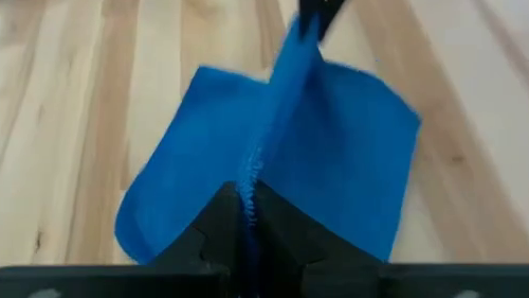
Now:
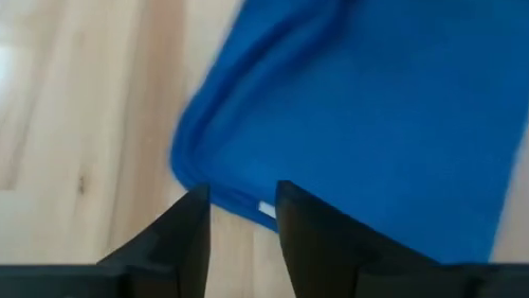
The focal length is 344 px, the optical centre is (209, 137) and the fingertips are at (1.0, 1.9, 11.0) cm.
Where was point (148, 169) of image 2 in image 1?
[95, 231]
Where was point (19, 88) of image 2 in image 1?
out of view
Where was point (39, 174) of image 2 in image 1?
[1, 233]
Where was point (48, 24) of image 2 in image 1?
[13, 100]
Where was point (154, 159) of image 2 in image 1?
[100, 225]
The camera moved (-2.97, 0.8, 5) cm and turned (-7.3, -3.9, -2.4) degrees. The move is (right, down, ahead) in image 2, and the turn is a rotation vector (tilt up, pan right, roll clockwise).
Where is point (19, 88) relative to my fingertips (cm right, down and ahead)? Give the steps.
Same point in image 1: out of view, so can't triangulate
Depth by eye ≈ 25.0 cm
Right of the camera = (x - centre x) · depth / focal length = (19 - 209) · 25.0 / 344 = -13.8 cm
Down from the camera = (y - centre y) · depth / focal length = (88 - 137) · 25.0 / 344 = -3.6 cm
Offset = (right, down, depth) - fingertips = (-13.8, -3.6, 25.0) - (1.0, 1.9, 11.0) = (-14.8, -5.5, 14.0) cm
Between the fingers? no
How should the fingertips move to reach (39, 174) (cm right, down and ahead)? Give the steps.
Same point in image 1: (1, 233)
Lens distortion: small
Corrected for the turn = (1, 233) rotated by (7.3, 3.9, 2.4) degrees = (34, 177)
Disparity in x = 34 - 39 = -5 px, too small to triangulate
Depth by eye ≈ 21.2 cm
Right of the camera = (x - centre x) · depth / focal length = (39 - 209) · 21.2 / 344 = -10.5 cm
Down from the camera = (y - centre y) · depth / focal length = (174 - 137) · 21.2 / 344 = 2.3 cm
Offset = (right, down, depth) - fingertips = (-10.5, 2.3, 21.2) - (1.0, 1.9, 11.0) = (-11.5, 0.4, 10.2) cm
Between the fingers? no
